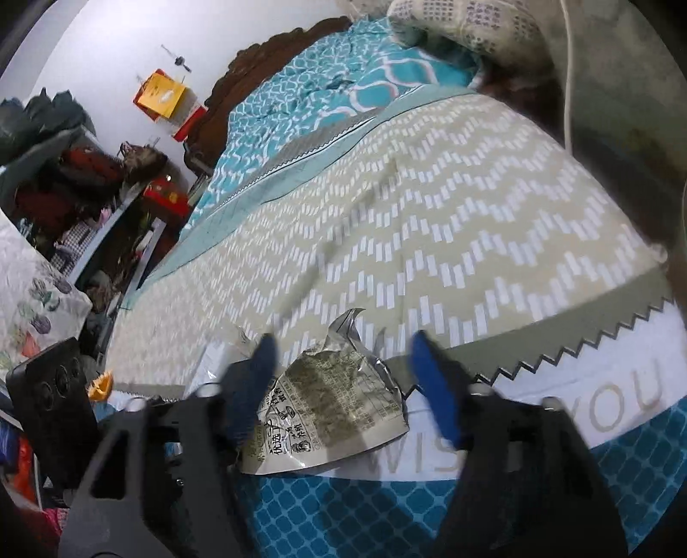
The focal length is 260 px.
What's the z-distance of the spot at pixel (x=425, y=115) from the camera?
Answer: Approximately 24 cm
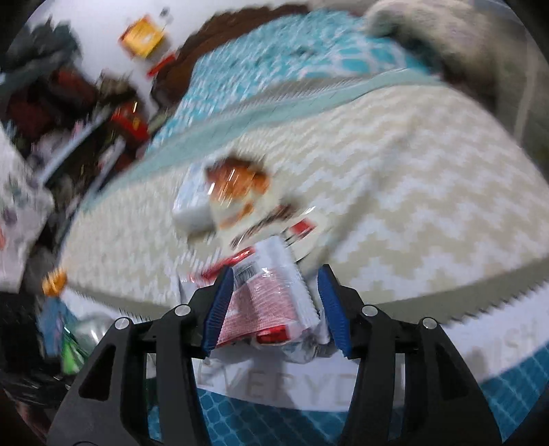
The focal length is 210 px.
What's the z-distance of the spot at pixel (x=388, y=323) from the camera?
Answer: Approximately 7 cm
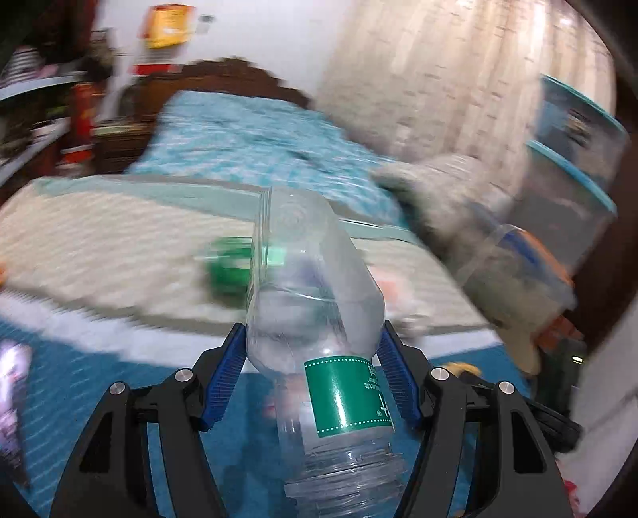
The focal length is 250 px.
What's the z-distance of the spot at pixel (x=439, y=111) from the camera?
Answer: Approximately 116 cm
